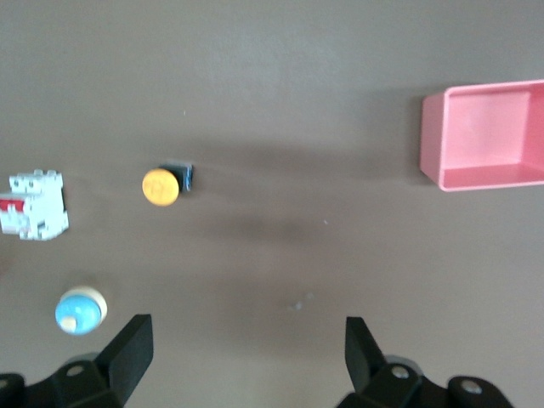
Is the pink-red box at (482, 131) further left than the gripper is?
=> no
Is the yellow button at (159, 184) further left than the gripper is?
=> yes
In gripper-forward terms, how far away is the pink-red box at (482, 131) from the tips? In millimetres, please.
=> About 259 millimetres, forward only.
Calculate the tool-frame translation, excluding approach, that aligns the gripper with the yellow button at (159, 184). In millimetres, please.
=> It's 111 millimetres to the left and 59 millimetres up.
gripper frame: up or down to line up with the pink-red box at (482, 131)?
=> To aim directly at the pink-red box at (482, 131), the end effector must shift, in its own frame, up.
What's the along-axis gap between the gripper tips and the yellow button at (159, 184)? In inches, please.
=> That'd be 7.9 inches.
